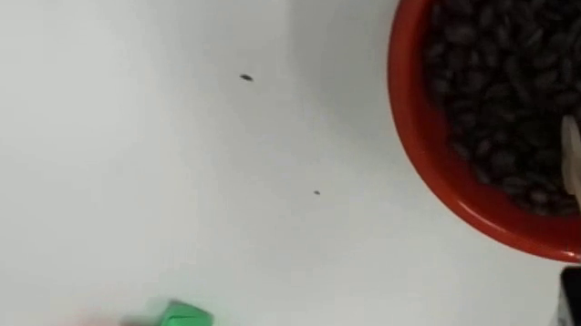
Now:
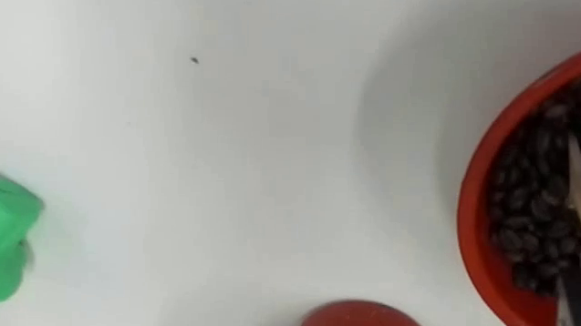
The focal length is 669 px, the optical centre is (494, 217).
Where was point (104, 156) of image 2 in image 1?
[256, 275]
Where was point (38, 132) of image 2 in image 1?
[202, 265]
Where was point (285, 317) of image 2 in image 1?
out of view
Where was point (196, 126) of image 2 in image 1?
[326, 241]
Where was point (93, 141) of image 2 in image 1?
[246, 265]
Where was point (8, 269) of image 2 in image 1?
out of view
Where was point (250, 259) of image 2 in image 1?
out of view
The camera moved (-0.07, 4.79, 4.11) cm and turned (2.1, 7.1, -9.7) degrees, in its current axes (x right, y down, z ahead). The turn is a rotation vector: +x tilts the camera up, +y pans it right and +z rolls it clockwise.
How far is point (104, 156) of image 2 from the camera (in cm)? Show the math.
In image 1: (256, 275)
Lens distortion: small
With the camera's turn undone = (256, 275) rotated by (-2.1, -7.1, 9.7) degrees = (148, 253)
Shift in y = 253 − 156 = 97 px
Pixels from centre = 253 − 217 = 36 px
Depth = (focal length × move down − pixels from centre × move ahead) / shift = (669 × 4.79 − 36 × 4.11) / 97 = (3204.51 − 147.96) / 97 = 3056.55 / 97 = 31.5 cm
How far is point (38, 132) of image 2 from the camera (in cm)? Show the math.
In image 1: (202, 265)
Lens distortion: small
With the camera's turn undone = (202, 265) rotated by (-2.1, -7.1, 9.7) degrees = (90, 233)
Shift in y = 233 − 132 = 101 px
Pixels from centre = 233 − 217 = 16 px
Depth = (focal length × move down − pixels from centre × move ahead) / shift = (669 × 4.79 − 16 × 4.11) / 101 = (3204.51 − 65.76) / 101 = 3138.75 / 101 = 31.1 cm
